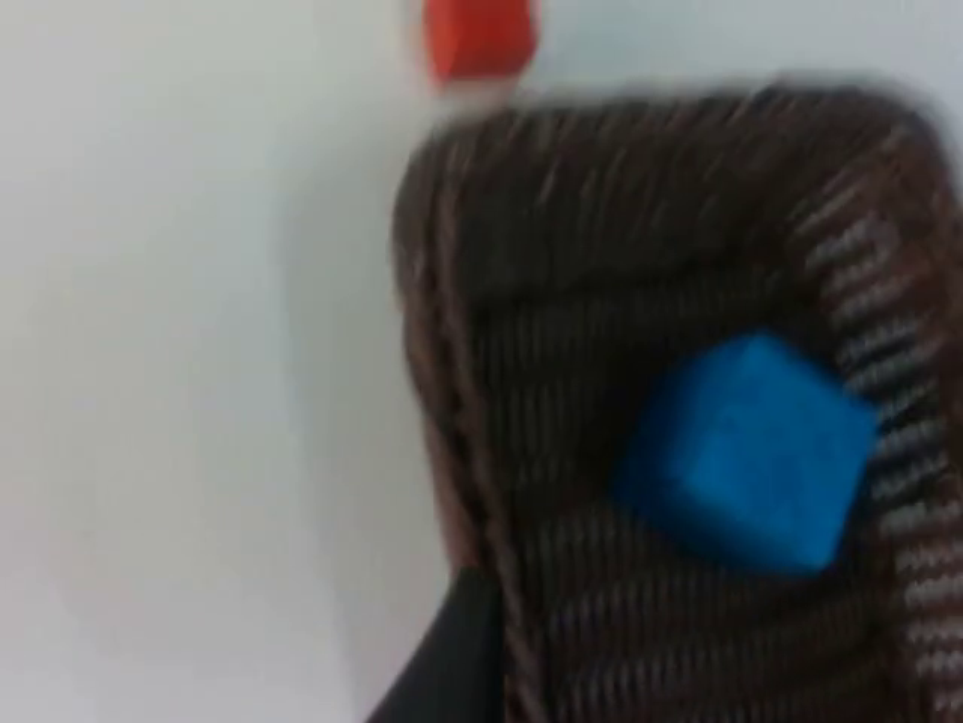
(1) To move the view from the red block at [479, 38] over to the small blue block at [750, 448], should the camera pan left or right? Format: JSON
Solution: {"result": "right"}
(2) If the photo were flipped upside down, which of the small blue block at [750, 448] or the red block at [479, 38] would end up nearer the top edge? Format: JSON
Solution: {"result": "the small blue block"}
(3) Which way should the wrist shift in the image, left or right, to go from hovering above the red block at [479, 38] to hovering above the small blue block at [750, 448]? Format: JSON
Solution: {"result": "right"}
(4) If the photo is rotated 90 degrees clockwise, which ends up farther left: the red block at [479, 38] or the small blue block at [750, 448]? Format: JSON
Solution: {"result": "the small blue block"}
